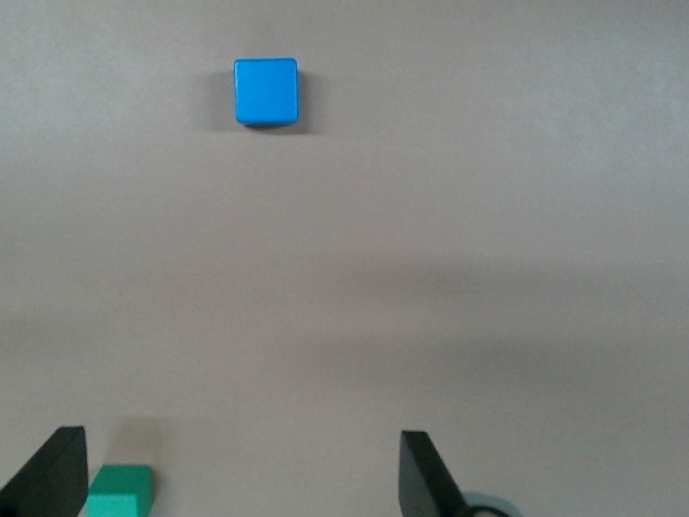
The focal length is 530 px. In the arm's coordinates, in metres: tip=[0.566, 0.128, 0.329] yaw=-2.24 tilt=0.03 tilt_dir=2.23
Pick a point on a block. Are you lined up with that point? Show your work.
Block: at (267, 83)
Going straight down, the gripper lands at: (271, 259)
Offset right in the image ≈ 0.000 m
Offset up in the image ≈ 0.152 m
Image right, in the arm's axes = (cos(yaw), sin(yaw)) = (cos(-2.24), sin(-2.24)) = (-0.620, -0.784)
Image up, in the arm's axes = (-sin(yaw), cos(yaw)) = (0.784, -0.620)
Move = offset right × image right + offset up × image up = 0.000 × (-0.620, -0.784) + 0.152 × (0.784, -0.620) = (0.119, -0.094) m
Goal = tip + move = (0.566, 0.128) + (0.119, -0.094) = (0.685, 0.034) m
Length of the move = √(0.119² + (-0.094)²) = 0.152 m
Lined up (within 0.02 m)? 0.152 ≥ 0.02, so no
